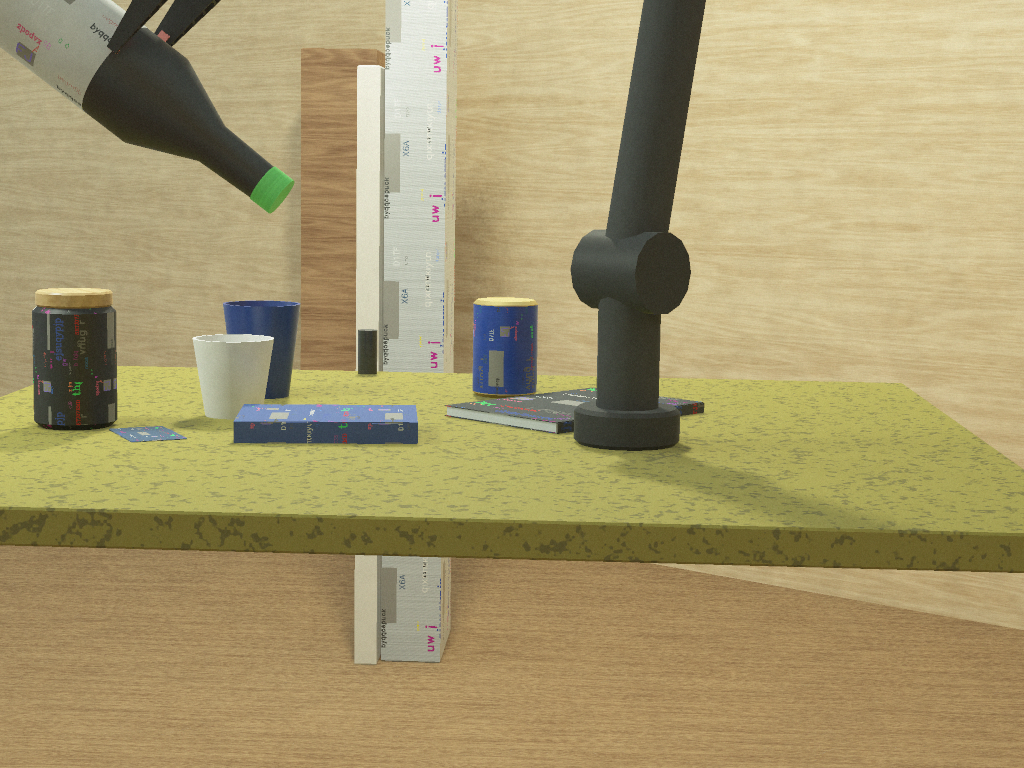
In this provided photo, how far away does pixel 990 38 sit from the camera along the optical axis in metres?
3.877

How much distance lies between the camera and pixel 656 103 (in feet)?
5.274

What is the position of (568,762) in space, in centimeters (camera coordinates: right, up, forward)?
(9.9, -66.3, 302.2)

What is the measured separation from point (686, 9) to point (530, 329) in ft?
1.555

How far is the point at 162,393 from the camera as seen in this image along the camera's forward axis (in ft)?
6.413

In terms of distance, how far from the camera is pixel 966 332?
3.973m

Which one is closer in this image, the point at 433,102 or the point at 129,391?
the point at 129,391

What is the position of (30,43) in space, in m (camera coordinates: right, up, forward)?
(-0.340, 0.241, 1.219)

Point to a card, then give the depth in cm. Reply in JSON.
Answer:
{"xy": [147, 434], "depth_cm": 165.3}

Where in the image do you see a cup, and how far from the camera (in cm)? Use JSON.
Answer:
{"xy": [232, 371], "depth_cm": 175.2}

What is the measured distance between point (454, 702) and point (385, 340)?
0.745 m

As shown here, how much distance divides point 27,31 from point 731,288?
325.0cm

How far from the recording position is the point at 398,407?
1.724 m

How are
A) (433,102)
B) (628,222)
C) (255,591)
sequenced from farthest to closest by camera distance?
(255,591) → (433,102) → (628,222)

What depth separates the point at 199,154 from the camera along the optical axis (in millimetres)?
1239

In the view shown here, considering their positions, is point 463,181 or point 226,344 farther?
point 463,181

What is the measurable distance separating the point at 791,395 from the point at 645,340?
461 millimetres

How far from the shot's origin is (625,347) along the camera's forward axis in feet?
5.299

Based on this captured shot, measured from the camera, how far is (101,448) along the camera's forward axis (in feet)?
5.163
